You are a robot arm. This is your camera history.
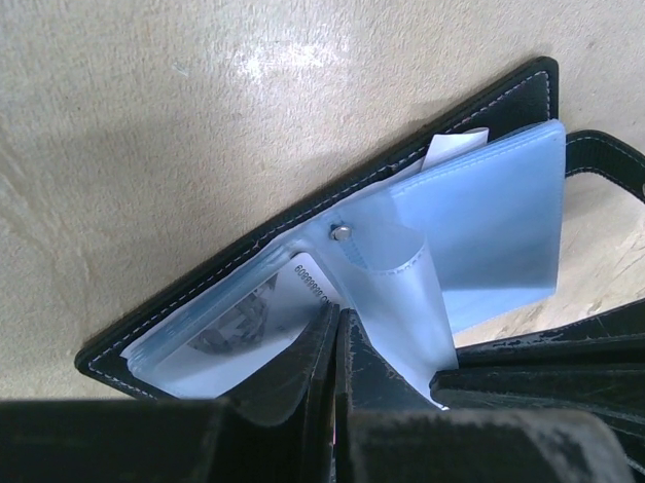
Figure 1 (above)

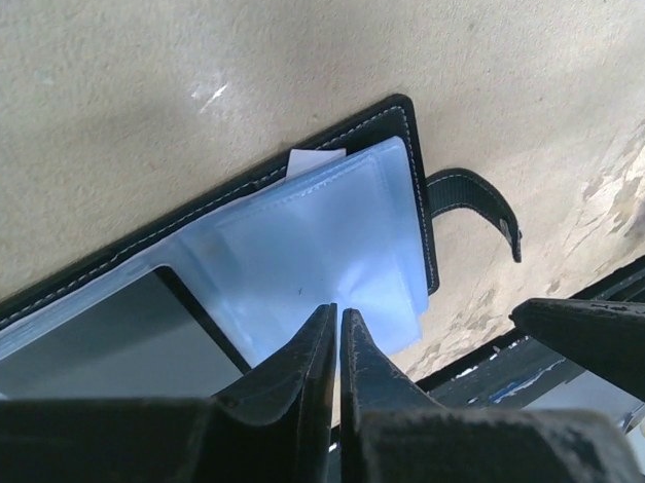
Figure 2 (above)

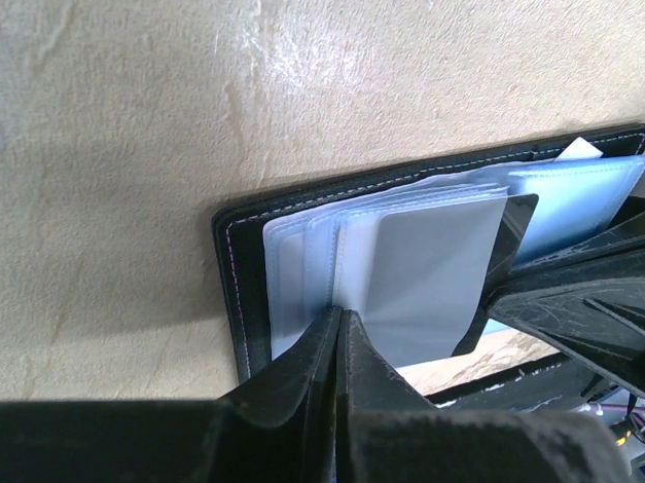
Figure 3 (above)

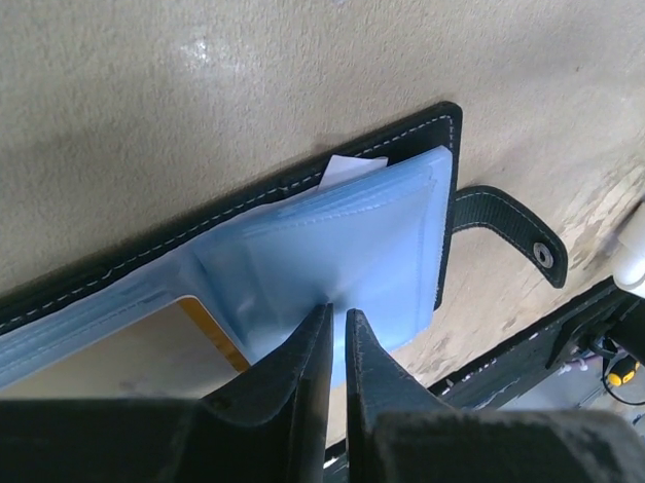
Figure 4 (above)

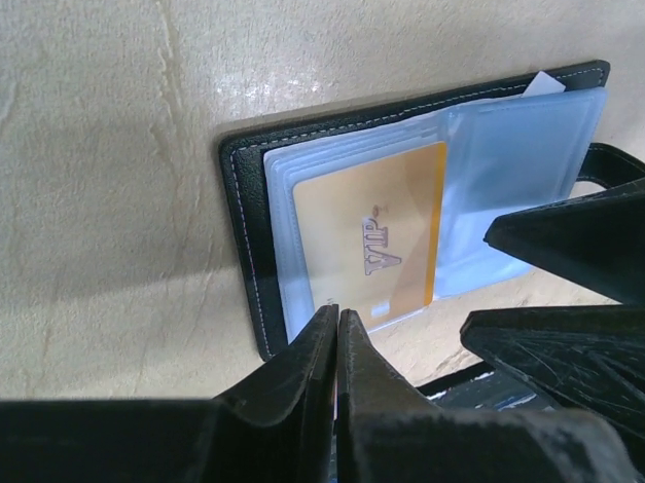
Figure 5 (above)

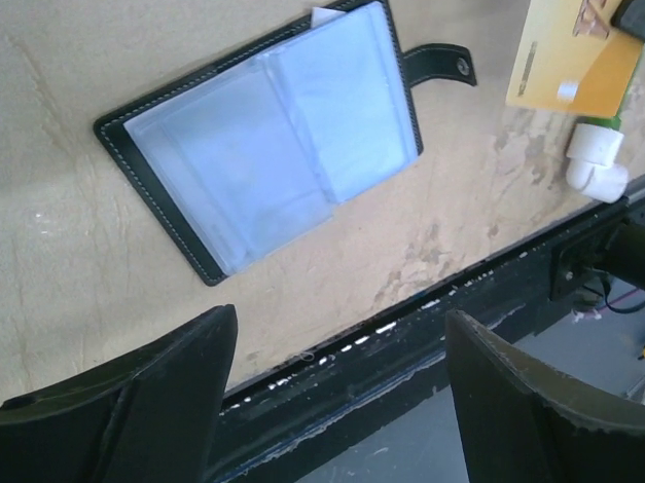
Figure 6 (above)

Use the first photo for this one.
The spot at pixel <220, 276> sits 12.5 cm from the camera.
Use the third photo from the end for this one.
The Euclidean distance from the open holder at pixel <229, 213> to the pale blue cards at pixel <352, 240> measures 3.6 cm.
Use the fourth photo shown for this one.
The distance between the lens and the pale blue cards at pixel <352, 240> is 12.5 cm.
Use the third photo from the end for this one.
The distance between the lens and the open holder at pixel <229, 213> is 10.8 cm.
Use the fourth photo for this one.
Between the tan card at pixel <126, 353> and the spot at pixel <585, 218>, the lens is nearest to the tan card at pixel <126, 353>.
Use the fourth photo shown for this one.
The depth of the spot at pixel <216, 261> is 11.0 cm.
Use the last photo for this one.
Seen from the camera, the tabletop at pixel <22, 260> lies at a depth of 20.6 cm.
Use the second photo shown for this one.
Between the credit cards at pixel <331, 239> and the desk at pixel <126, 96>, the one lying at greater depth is the credit cards.
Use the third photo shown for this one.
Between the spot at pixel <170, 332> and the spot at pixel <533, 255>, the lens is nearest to the spot at pixel <170, 332>.
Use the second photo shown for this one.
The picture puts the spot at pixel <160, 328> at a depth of 14.2 cm.
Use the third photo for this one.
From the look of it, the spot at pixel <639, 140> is 15.2 cm from the camera.
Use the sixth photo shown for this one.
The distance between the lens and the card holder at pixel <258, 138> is 22.4 cm.
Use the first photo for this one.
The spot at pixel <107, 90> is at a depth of 8.9 cm.
